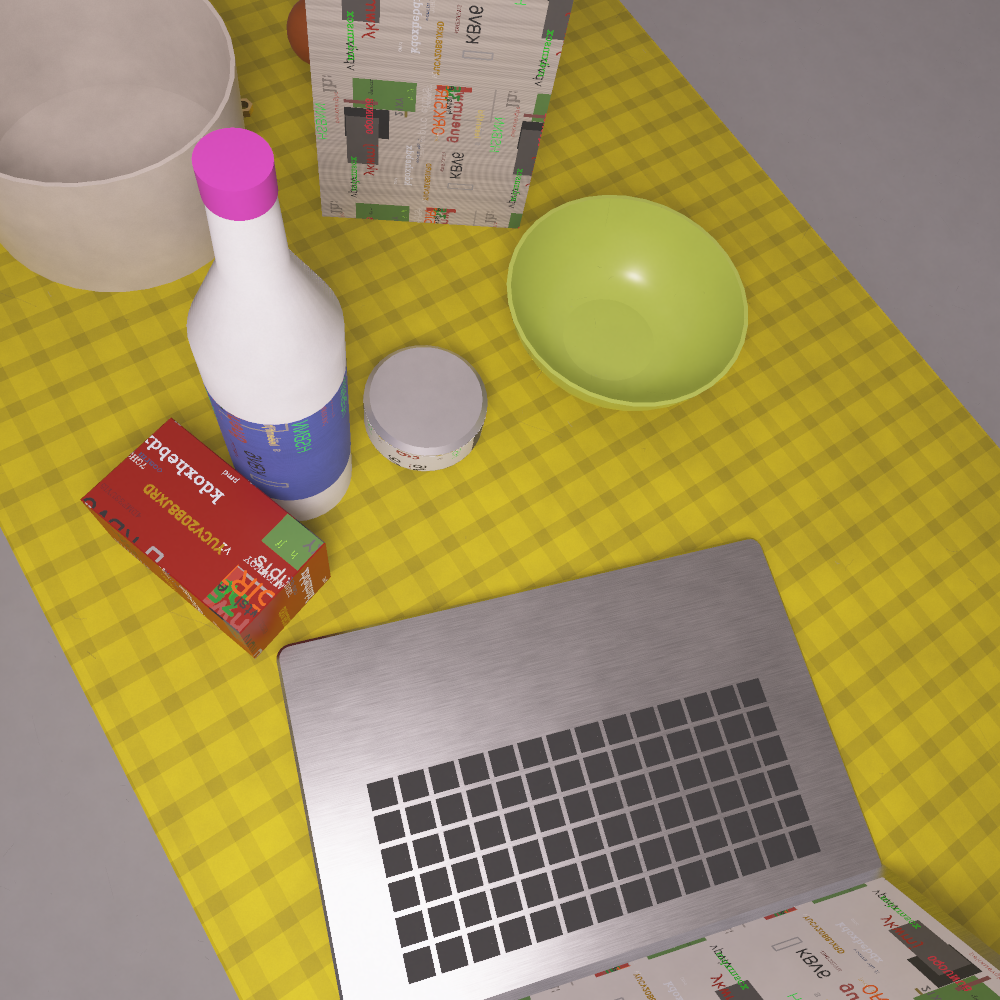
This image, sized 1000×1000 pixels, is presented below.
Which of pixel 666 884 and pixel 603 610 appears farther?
pixel 603 610

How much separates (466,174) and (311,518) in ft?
0.903

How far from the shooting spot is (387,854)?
20.56 inches

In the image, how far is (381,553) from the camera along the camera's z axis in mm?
601

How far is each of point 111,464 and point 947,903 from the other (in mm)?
614

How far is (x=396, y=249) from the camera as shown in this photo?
0.689 m

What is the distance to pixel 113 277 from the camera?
627mm

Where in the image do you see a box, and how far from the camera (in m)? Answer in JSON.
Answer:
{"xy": [211, 536], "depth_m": 0.514}

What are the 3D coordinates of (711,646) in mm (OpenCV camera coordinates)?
(141, 98, 595)

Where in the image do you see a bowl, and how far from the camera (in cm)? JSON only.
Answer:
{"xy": [626, 302], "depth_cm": 69.5}

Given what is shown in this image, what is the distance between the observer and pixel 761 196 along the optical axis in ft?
2.485

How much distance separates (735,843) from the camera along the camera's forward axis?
552mm

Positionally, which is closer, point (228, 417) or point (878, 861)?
point (228, 417)

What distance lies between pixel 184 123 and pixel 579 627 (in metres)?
0.497

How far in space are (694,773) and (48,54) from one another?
27.07 inches

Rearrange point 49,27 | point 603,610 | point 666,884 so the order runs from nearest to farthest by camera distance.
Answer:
point 666,884 < point 603,610 < point 49,27

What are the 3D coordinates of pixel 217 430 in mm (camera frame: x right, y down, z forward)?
(-195, -48, 616)

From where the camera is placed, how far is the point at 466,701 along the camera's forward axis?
0.561 m

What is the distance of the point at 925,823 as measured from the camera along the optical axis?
58.4 centimetres
